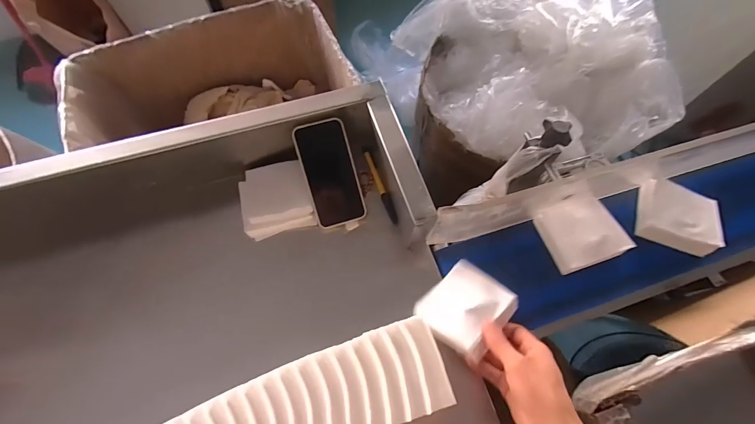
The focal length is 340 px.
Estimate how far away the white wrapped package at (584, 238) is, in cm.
49.6
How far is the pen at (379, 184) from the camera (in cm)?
54.2
